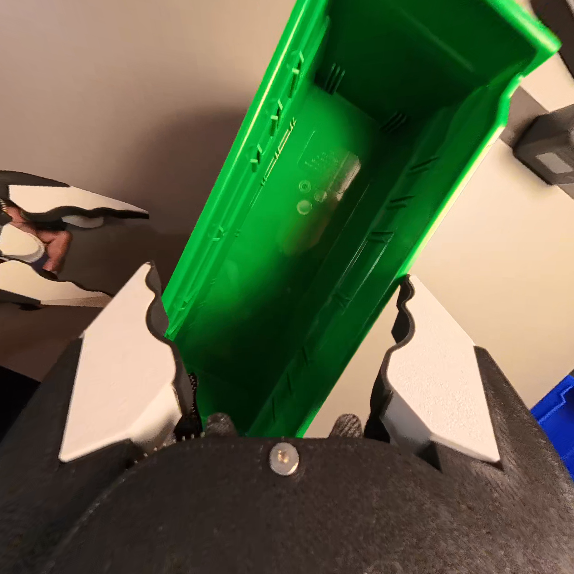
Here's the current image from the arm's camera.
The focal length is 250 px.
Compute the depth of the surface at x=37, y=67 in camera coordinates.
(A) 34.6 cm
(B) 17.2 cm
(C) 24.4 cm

(C)

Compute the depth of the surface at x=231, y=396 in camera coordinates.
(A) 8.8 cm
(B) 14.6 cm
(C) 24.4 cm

(C)

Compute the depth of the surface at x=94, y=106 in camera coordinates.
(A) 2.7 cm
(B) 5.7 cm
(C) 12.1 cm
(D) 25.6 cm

(D)

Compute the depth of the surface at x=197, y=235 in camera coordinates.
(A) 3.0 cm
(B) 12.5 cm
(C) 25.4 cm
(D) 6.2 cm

(B)

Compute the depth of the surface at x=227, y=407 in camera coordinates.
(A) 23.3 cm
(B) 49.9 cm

(A)

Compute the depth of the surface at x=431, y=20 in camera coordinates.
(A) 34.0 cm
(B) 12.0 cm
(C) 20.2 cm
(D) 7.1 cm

(B)

